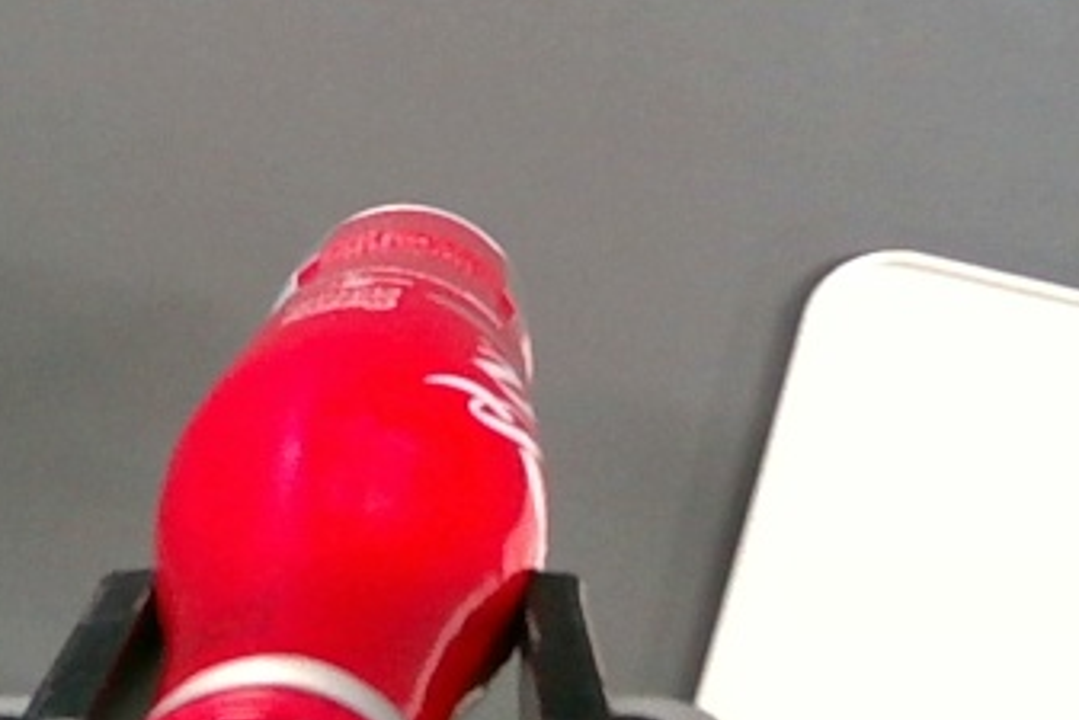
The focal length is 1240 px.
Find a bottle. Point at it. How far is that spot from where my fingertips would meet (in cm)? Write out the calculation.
Where the fingertips would meet: at (325, 636), depth ≈ 15.5 cm
Bottle: at (347, 548), depth ≈ 13.0 cm
Ahead = object depth − fingertip depth = 13.0 − 15.5 = -2.5 cm
Right of the fingertips ≈ 0.4 cm
Down from the fingertips ≈ -1.8 cm
Distance = √(ahead² + right² + down²) = √((-2.5)² + 0.4² + (-1.8)²) = 3.1 cm
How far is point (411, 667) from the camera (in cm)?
12.3
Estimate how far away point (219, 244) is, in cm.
50.3
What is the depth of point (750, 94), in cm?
49.6
